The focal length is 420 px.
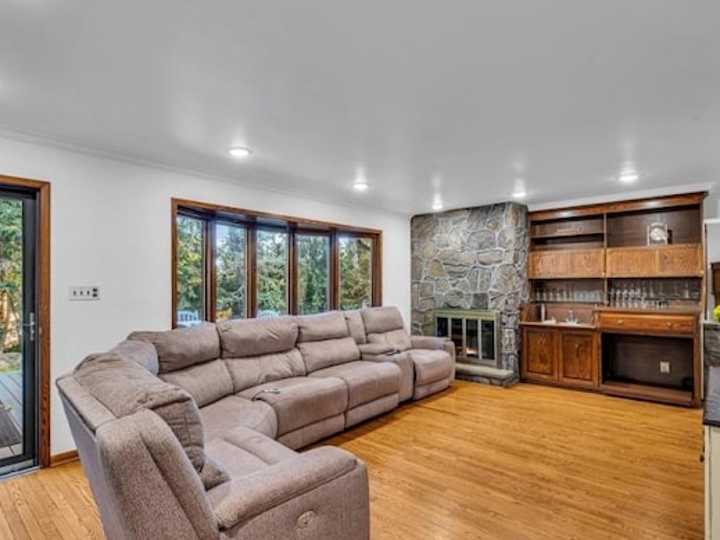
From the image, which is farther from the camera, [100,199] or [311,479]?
[100,199]

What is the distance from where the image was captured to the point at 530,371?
5.69 metres

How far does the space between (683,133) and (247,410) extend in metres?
3.66

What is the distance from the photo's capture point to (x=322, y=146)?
10.7 ft

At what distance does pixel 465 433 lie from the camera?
3764 mm

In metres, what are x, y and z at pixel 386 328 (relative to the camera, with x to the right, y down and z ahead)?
(0.33, 0.75, 5.39)

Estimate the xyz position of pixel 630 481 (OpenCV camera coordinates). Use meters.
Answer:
(1.82, 1.43, 2.93)

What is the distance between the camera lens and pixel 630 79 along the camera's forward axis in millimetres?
2251

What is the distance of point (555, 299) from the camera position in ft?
19.6

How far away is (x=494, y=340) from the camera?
5.75 m

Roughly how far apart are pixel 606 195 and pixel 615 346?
6.31 ft

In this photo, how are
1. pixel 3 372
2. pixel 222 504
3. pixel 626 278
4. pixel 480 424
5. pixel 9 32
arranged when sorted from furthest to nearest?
pixel 626 278
pixel 480 424
pixel 3 372
pixel 9 32
pixel 222 504

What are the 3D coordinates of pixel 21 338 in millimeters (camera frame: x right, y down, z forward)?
(-2479, 497, 2902)

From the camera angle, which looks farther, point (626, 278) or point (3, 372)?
point (626, 278)

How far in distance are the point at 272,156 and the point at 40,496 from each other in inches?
113

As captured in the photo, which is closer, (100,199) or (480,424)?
(100,199)

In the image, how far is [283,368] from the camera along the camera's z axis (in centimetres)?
382

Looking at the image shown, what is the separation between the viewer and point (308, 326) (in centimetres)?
434

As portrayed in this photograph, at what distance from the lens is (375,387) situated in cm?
399

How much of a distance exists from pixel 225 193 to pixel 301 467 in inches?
126

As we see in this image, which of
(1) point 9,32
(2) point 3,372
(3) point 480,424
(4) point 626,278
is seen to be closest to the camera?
(1) point 9,32

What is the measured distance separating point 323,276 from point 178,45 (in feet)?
13.0

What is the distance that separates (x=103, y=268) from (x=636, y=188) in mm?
5483
